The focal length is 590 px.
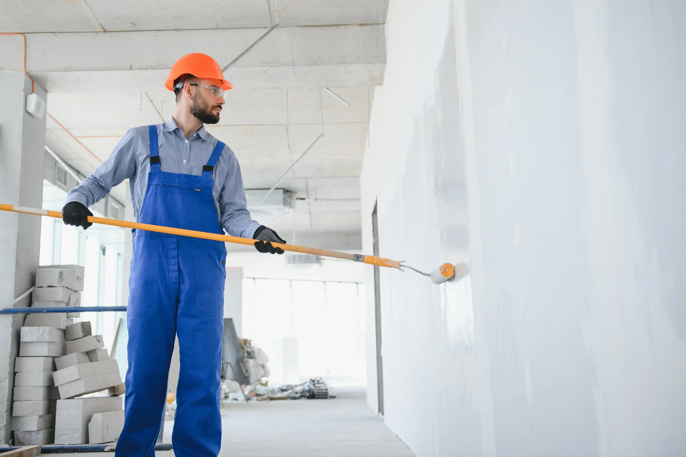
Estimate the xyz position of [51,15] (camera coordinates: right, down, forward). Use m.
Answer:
(-1.90, -1.39, 3.88)

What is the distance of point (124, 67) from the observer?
13.0ft

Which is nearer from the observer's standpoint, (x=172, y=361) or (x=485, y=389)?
(x=485, y=389)

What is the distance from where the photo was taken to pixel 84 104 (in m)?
5.40

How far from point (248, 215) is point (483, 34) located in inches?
42.5

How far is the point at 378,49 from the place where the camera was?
13.0ft

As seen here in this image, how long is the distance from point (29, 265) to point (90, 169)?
3678 mm

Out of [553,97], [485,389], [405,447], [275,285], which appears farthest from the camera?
[275,285]

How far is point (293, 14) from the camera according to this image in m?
3.92

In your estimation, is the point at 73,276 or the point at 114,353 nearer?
the point at 73,276

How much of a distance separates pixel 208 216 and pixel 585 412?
136cm

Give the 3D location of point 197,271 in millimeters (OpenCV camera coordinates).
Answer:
(-467, 138, 1902)

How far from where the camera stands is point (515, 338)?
4.22 feet

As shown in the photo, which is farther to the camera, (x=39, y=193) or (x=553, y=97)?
(x=39, y=193)

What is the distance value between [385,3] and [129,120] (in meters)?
3.09

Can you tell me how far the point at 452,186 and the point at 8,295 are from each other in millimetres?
3045

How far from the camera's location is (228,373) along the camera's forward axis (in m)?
10.1

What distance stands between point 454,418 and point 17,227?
309cm

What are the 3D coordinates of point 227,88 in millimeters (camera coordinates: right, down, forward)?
(-464, -560, 2381)

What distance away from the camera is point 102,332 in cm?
1020

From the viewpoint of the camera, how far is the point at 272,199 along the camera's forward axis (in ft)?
26.5

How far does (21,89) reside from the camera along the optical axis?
391 centimetres

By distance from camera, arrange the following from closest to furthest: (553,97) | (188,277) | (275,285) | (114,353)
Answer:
1. (553,97)
2. (188,277)
3. (114,353)
4. (275,285)
